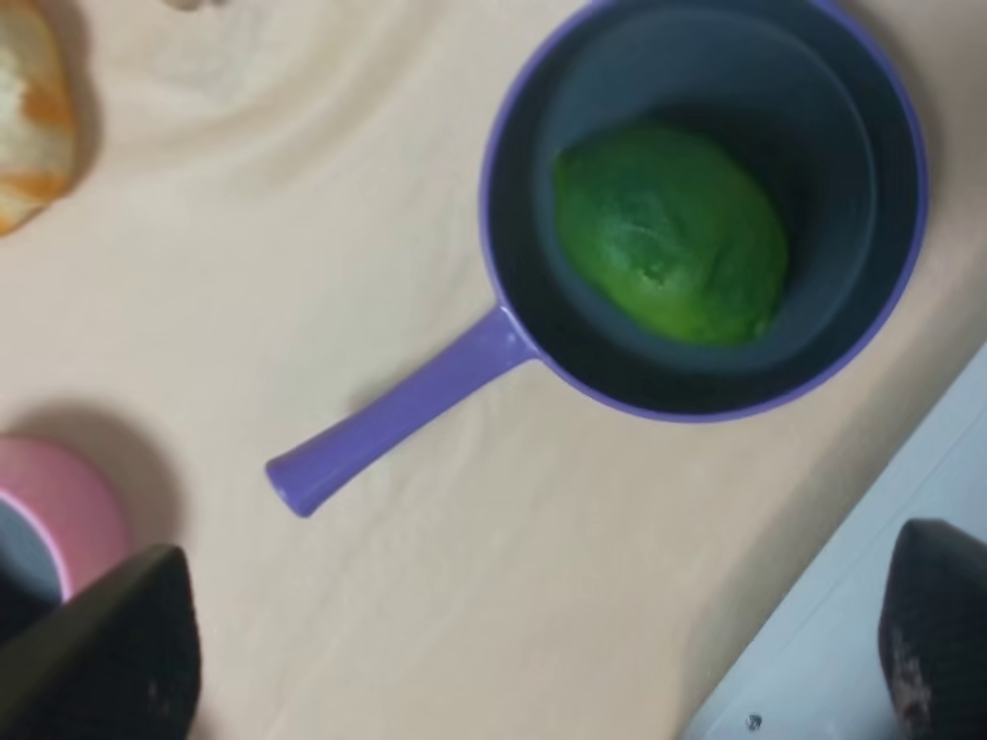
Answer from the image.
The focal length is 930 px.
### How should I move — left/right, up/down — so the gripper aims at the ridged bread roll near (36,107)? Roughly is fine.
left by 16 cm / up by 3 cm

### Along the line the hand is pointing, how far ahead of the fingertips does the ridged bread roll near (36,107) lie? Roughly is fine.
23 cm

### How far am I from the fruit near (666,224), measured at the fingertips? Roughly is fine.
18 cm

